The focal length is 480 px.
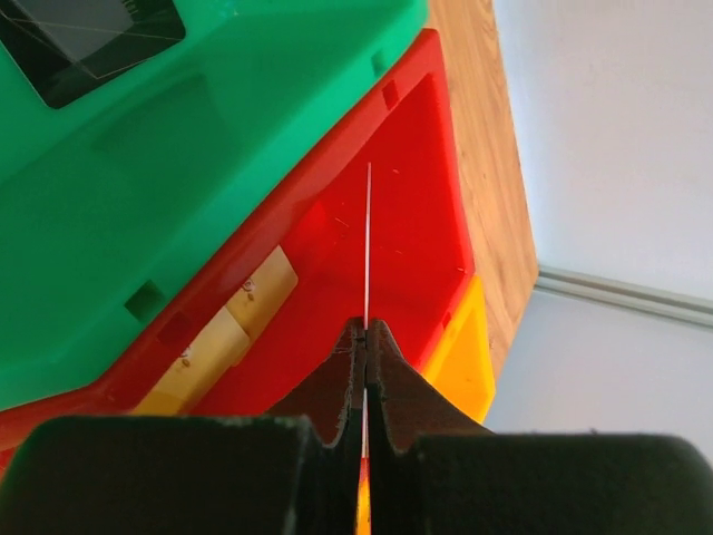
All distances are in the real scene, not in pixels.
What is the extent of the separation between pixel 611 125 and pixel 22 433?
49.0cm

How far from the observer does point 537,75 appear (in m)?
0.430

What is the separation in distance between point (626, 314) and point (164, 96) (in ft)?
2.208

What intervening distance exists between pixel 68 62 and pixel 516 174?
43.7 centimetres

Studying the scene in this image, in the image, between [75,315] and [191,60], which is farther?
[191,60]

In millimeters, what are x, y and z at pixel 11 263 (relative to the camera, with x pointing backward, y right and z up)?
(-103, -73, 1)

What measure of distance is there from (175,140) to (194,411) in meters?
0.126

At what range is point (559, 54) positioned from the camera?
40.4 centimetres

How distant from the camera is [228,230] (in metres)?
0.102

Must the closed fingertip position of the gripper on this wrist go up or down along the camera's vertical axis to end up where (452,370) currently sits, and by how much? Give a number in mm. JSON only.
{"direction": "down", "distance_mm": 41}

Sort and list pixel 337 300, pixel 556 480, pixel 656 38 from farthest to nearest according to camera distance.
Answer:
pixel 656 38 → pixel 337 300 → pixel 556 480

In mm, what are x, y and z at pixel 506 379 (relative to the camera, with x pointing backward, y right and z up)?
(-665, 210, -157)

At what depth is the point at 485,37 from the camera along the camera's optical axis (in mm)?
366

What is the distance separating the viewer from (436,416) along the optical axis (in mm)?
78

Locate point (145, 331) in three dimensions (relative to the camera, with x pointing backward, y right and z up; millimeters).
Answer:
(-92, -40, -12)

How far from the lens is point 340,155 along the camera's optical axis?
0.125m

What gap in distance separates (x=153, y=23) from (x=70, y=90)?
0.035 meters

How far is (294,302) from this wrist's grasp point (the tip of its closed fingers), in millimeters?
96

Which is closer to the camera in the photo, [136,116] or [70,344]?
[70,344]

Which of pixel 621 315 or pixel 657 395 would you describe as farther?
pixel 621 315

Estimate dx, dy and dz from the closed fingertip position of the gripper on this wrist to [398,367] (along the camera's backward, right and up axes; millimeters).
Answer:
(46, 6, -3)

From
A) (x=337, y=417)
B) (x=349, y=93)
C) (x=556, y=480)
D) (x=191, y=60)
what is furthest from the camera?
(x=191, y=60)

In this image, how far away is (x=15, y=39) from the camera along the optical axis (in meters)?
0.128

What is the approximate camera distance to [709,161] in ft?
1.397

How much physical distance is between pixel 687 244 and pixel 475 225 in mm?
287

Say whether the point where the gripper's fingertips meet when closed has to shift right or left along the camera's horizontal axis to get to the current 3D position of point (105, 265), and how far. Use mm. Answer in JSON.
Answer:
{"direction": "left", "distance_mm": 50}

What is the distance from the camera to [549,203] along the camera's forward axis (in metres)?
0.577
